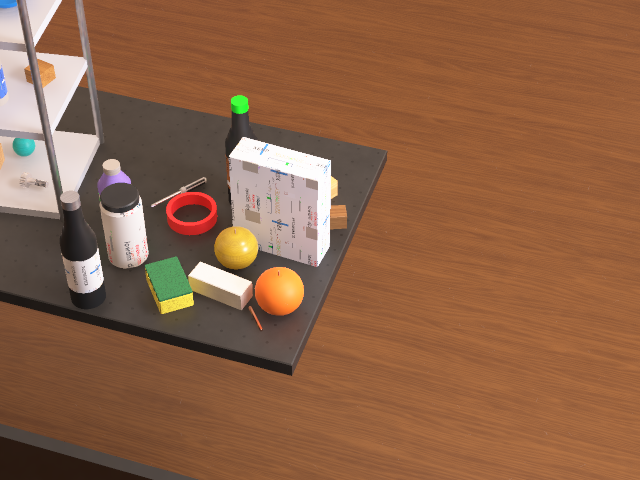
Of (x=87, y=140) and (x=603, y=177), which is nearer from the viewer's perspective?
(x=87, y=140)

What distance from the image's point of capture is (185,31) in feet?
13.496

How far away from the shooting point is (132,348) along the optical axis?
307.5 cm

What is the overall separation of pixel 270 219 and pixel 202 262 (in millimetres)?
140

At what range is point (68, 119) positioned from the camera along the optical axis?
240.5 centimetres

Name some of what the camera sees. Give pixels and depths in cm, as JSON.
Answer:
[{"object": "ball", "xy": [23, 146], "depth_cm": 226.6}, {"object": "block", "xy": [220, 285], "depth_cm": 202.1}]

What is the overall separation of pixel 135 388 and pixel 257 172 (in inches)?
45.08

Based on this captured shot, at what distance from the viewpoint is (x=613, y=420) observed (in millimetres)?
2916

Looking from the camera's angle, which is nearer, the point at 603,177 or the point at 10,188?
the point at 10,188

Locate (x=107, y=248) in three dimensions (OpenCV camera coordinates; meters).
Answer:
(-0.373, 0.015, 2.086)

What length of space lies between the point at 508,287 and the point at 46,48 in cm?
182.2

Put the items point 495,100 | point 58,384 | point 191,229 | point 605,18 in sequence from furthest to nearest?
point 605,18, point 495,100, point 58,384, point 191,229

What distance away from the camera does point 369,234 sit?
3.387 metres

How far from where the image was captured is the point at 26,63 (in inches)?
86.62

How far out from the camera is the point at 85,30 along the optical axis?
216.7 cm

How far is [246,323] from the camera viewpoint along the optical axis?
200.9cm

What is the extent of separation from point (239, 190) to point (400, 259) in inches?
51.97

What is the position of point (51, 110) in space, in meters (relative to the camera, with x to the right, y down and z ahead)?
(-0.474, -0.229, 2.099)
